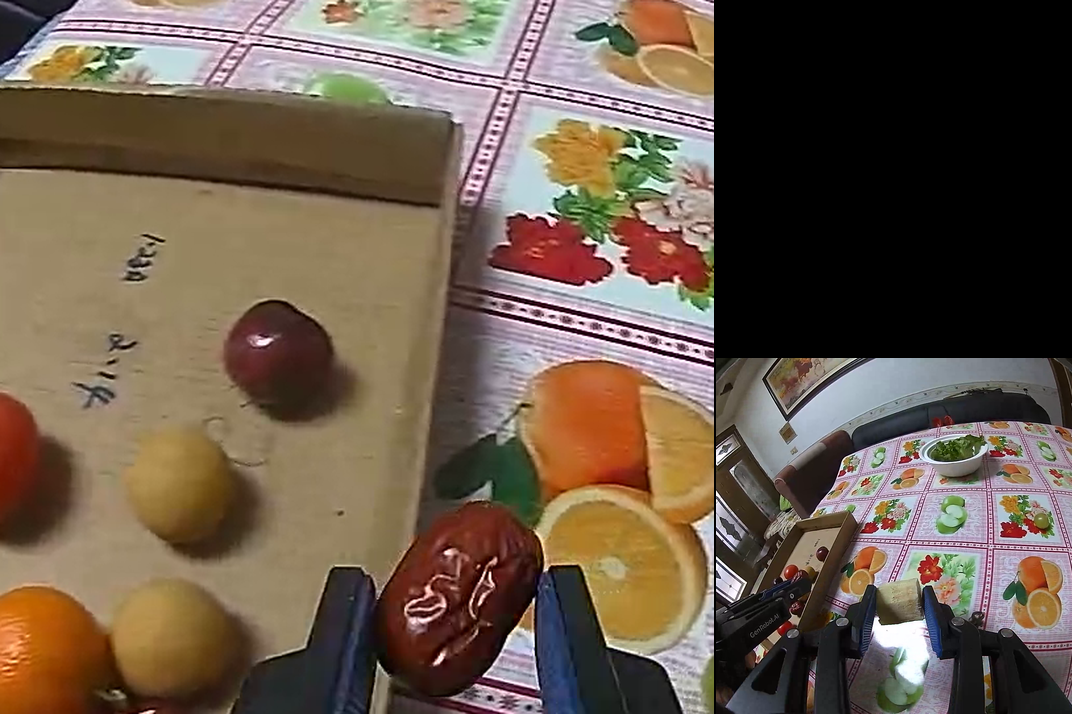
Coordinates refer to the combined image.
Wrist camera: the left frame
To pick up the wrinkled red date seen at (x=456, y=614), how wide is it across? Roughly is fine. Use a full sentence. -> Edge to edge, the wrinkled red date seen at (x=456, y=614) spans 2 cm.
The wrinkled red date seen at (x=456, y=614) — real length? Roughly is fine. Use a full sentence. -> Tip to tip, the wrinkled red date seen at (x=456, y=614) measures about 3 cm.
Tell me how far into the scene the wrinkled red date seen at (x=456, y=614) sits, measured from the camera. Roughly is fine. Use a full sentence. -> The distance from the camera to the wrinkled red date seen at (x=456, y=614) is 11 cm.
